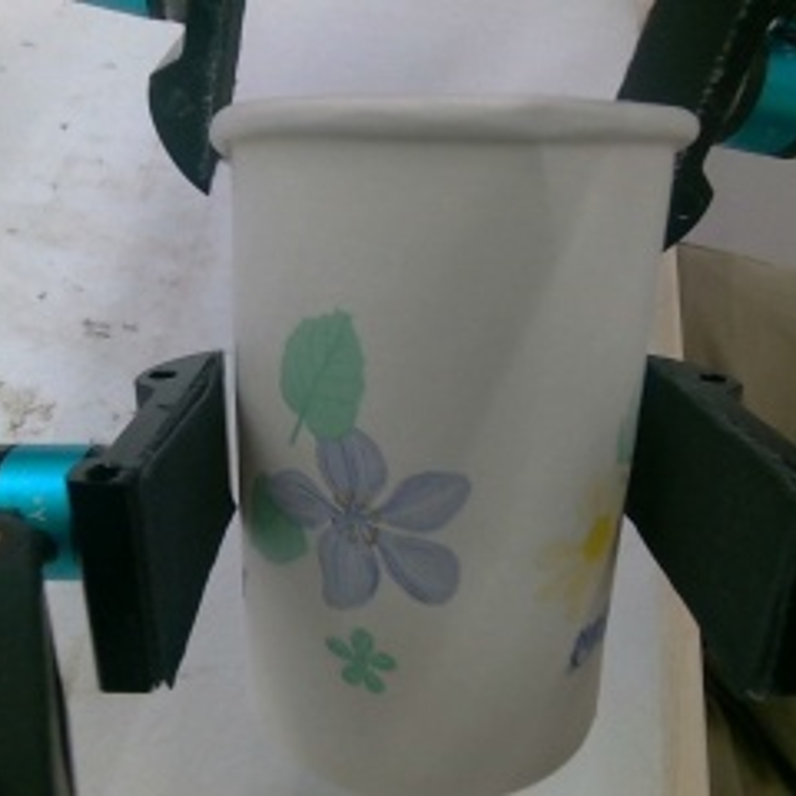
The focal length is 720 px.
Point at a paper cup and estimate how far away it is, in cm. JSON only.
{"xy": [449, 220], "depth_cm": 6.4}
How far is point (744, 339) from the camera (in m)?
0.301
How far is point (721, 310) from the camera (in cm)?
30.4
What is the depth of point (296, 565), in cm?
8.0
